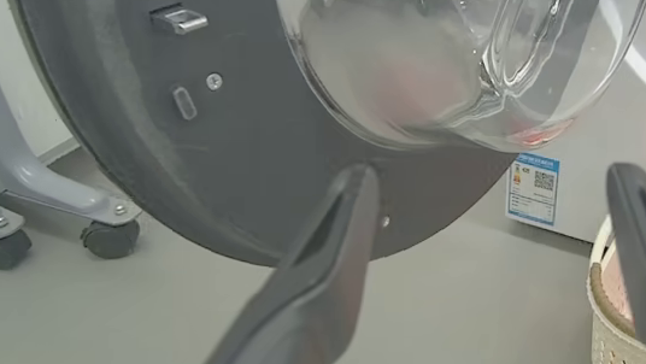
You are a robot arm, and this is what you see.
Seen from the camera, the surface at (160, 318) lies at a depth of 0.637 m.
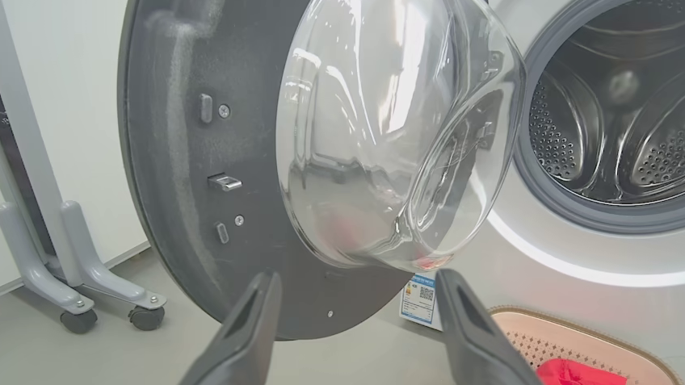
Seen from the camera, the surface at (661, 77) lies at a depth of 0.726 m.
